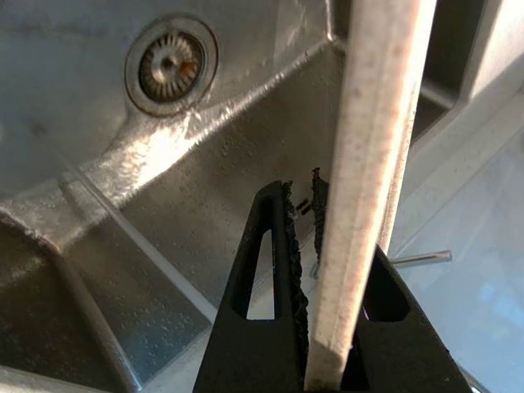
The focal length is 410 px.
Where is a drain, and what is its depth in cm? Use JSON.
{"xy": [172, 55], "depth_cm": 44.4}
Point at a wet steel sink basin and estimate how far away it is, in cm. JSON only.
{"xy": [53, 202], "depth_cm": 45.2}
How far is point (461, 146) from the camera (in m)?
0.580
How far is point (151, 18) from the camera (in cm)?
39.9
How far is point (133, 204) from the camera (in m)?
0.510
